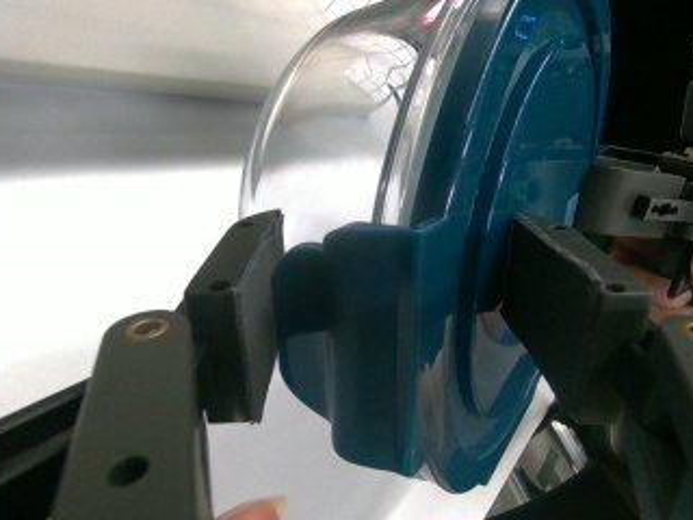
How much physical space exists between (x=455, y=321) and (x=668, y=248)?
0.15 metres

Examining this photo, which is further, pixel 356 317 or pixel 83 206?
pixel 83 206

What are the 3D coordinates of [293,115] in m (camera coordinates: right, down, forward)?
(-0.015, -0.041, 0.134)

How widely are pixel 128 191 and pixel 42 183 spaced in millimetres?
35

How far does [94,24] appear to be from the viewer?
23.3 centimetres

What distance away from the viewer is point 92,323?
18.4cm

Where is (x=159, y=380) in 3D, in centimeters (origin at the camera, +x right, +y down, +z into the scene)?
(-2.5, 1.6, 6.4)

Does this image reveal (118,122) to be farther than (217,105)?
No

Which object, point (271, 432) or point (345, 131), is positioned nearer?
point (345, 131)

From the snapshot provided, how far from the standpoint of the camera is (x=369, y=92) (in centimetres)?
11.0

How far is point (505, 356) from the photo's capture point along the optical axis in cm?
14.0

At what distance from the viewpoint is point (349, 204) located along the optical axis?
0.11m

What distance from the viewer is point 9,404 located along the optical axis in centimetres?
15.6

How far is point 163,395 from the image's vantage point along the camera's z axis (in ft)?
0.20

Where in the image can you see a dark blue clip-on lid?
(525, 163)

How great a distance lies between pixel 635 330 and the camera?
0.08 m

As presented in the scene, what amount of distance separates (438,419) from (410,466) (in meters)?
0.01

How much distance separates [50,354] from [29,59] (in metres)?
0.12
